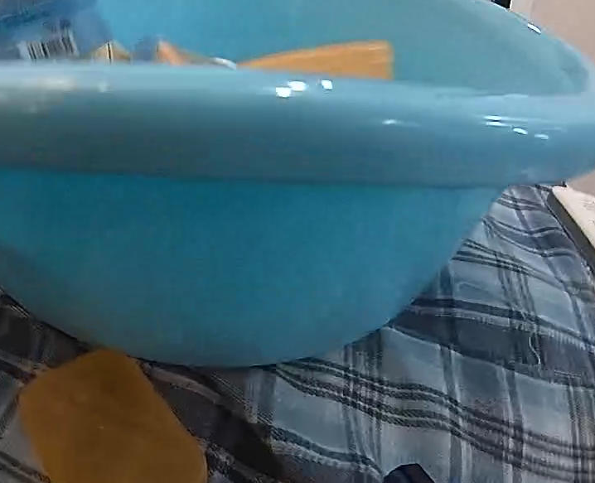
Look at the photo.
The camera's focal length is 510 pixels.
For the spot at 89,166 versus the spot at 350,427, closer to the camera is the spot at 89,166.
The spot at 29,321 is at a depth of 17.3 cm.
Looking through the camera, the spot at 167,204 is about 9.7 cm away.
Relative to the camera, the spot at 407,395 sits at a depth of 17.8 cm.
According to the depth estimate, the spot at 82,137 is 6.2 cm from the camera.
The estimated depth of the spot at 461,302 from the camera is 21.7 cm.
